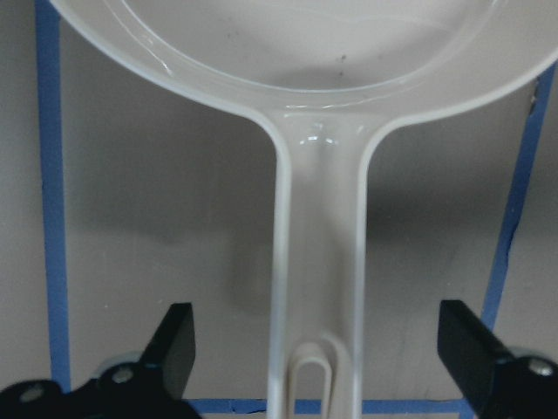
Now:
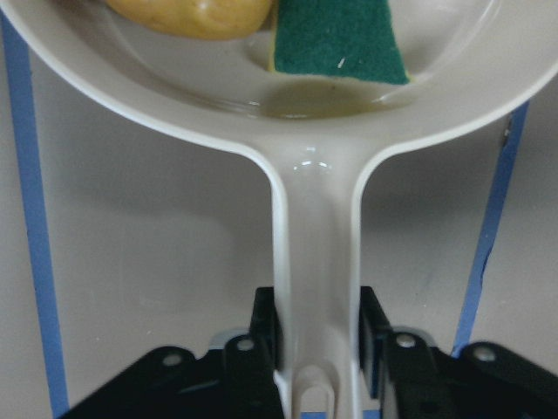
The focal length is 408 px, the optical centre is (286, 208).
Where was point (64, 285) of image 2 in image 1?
[76, 245]
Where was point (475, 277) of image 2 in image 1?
[501, 254]
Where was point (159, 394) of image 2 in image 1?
on the gripper
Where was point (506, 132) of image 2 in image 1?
[533, 99]
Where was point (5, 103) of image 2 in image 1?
[31, 49]
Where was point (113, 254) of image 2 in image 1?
[128, 213]
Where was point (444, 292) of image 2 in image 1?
[468, 270]
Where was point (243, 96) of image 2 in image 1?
moved
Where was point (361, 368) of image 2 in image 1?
moved
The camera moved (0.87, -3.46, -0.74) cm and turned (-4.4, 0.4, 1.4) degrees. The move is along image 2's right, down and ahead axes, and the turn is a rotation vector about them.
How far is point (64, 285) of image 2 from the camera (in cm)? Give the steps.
Same point in image 1: (76, 245)
Lens distortion: small
With the camera's turn undone = (76, 245) rotated by (4.4, -0.4, -1.4) degrees = (74, 219)
Shift in y = 219 − 285 = -66 px
Pixels from centre = 219 − 208 = 11 px
Depth = (focal length × move down − pixels from centre × move ahead) / shift = (408 × (-3.46) − 11 × (-0.74)) / (-66) = (-1411.68 − (-8.14)) / (-66) = -1403.54 / (-66) = 21.3 cm
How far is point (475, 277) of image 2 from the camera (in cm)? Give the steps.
Same point in image 1: (501, 254)
Lens distortion: small
With the camera's turn undone = (501, 254) rotated by (4.4, -0.4, -1.4) degrees = (497, 217)
Shift in y = 217 − 277 = -60 px
Pixels from centre = 217 − 208 = 9 px
Depth = (focal length × move down − pixels from centre × move ahead) / shift = (408 × (-3.46) − 9 × (-0.74)) / (-60) = (-1411.68 − (-6.66)) / (-60) = -1405.02 / (-60) = 23.4 cm
